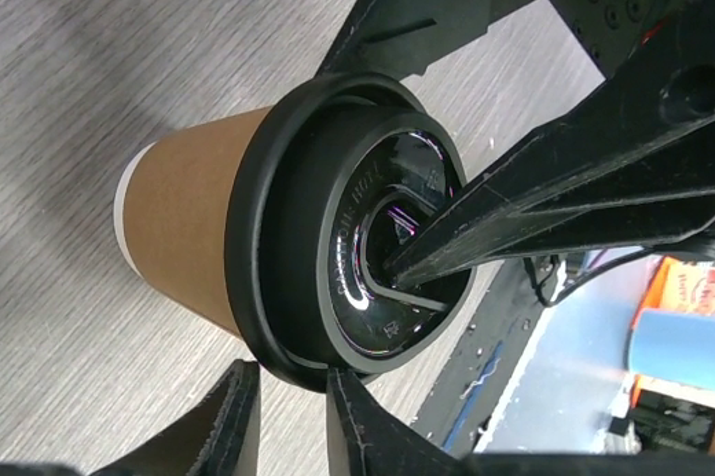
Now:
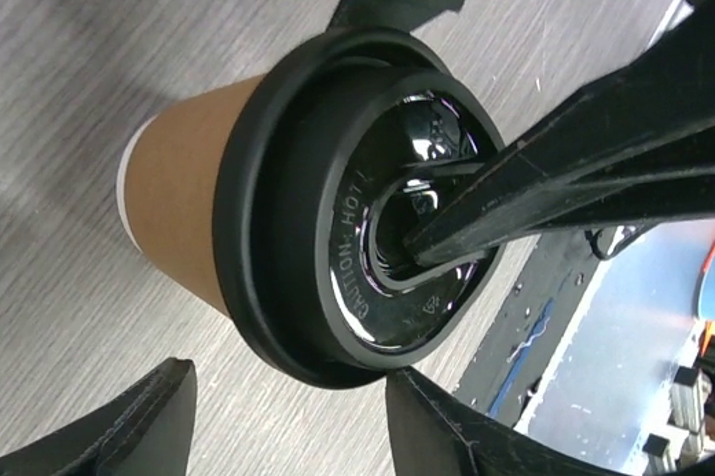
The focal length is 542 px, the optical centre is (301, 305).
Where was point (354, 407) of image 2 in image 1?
[320, 430]
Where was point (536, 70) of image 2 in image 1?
[490, 131]
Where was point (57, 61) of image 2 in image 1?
[76, 75]
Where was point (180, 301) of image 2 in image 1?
[167, 312]
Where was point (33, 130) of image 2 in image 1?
[48, 135]
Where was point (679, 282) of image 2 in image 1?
[612, 336]
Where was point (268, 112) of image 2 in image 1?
[290, 122]
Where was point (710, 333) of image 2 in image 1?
[639, 387]
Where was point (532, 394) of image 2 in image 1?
[483, 431]
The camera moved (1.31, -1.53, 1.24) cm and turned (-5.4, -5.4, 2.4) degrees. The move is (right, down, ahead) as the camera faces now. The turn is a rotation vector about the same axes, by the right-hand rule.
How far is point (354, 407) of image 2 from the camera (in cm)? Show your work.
Match in image 1: (320, 430)
Lens distortion: small
Corrected for the turn = (320, 430) rotated by (5.4, 5.4, -2.4) degrees = (375, 376)
Disparity in y = 376 - 407 = -31 px
Pixels from centre = 376 - 305 = 71 px
Depth = (focal length · move down - pixels from centre · move ahead) / disparity = (542 · (-1.53) - 71 · 1.24) / (-31) = (-829.26 - 88.04) / (-31) = -917.3 / (-31) = 29.6 cm
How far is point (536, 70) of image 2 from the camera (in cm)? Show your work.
Match in image 1: (490, 131)
Lens distortion: small
Corrected for the turn = (490, 131) rotated by (5.4, 5.4, -2.4) degrees = (549, 55)
Disparity in y = 55 - 70 = -15 px
Pixels from centre = 55 - 305 = -250 px
Depth = (focal length · move down - pixels from centre · move ahead) / disparity = (542 · (-1.53) - (-250) · 1.24) / (-15) = (-829.26 - (-310)) / (-15) = -519.26 / (-15) = 34.6 cm
